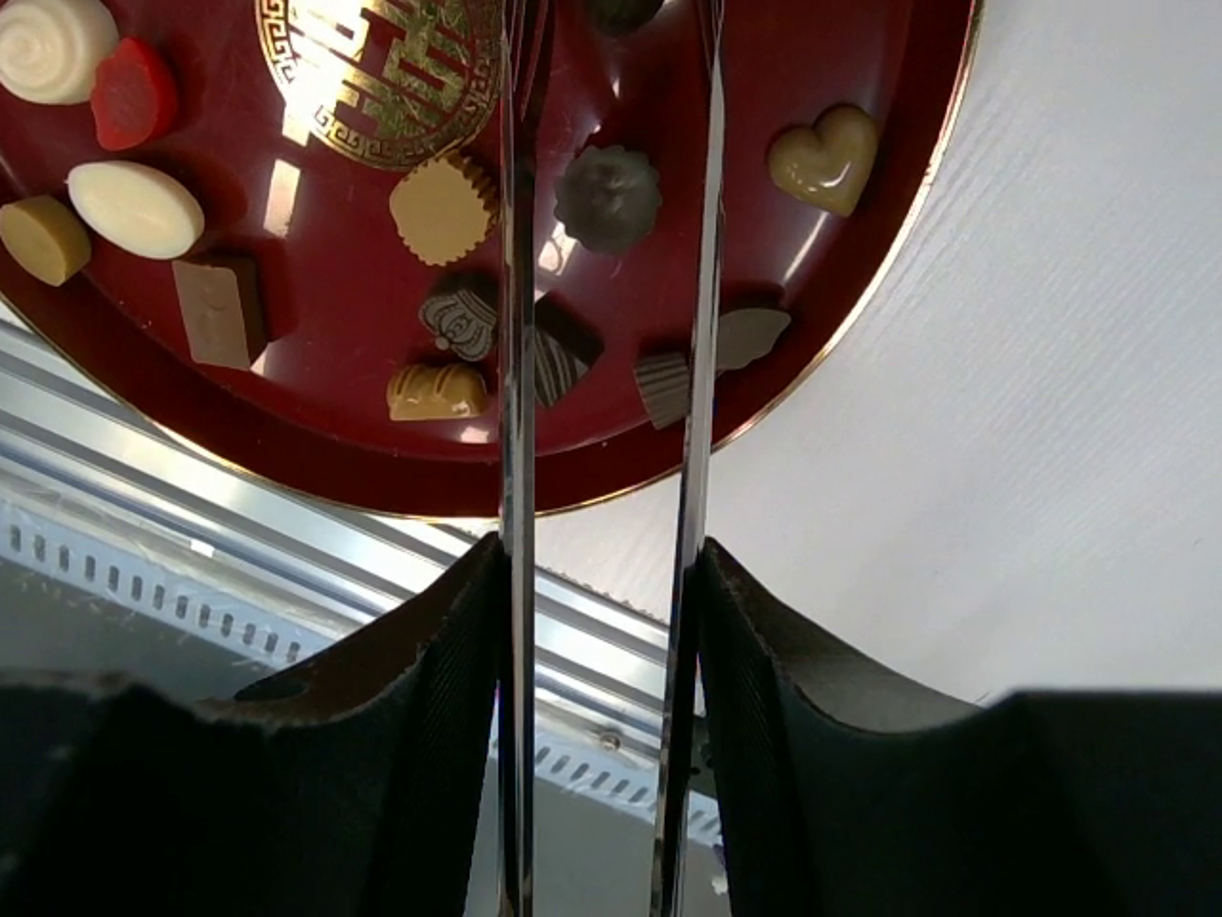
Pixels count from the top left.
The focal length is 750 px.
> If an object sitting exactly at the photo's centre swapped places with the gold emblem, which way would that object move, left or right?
left
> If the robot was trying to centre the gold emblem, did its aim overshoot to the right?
yes
